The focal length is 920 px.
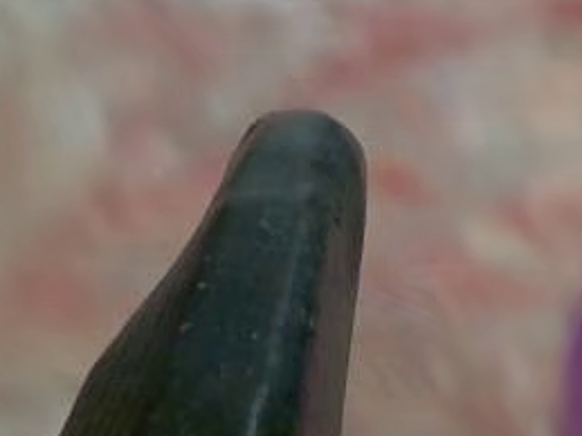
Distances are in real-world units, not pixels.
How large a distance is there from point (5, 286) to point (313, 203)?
224 mm

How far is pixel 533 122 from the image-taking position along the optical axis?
0.362 metres

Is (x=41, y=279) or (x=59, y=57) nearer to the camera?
(x=41, y=279)

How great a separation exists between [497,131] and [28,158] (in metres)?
0.173

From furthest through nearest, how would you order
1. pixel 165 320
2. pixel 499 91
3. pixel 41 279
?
pixel 499 91 > pixel 41 279 > pixel 165 320

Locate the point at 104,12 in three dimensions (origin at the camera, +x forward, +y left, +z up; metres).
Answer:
(0.422, 0.083, 0.093)

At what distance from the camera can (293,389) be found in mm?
62

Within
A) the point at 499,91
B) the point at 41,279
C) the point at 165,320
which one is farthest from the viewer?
the point at 499,91

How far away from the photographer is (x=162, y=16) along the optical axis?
0.423 meters

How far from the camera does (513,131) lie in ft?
1.165

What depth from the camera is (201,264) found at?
72 mm

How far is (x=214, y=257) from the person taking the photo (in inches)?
2.85

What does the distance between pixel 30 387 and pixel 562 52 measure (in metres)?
0.274

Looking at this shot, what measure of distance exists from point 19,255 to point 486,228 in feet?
0.484

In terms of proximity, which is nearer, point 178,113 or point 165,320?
point 165,320

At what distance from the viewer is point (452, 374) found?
10.15 inches

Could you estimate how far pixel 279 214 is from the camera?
76mm

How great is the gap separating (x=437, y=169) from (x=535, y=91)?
0.258ft

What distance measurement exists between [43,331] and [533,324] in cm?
14.0

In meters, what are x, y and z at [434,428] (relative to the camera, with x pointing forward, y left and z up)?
(0.244, -0.038, -0.055)

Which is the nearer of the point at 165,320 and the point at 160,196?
the point at 165,320

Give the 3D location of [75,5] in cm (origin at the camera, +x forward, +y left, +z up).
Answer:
(42.7, 9.7, 9.7)

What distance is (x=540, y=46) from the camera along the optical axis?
1.359 ft
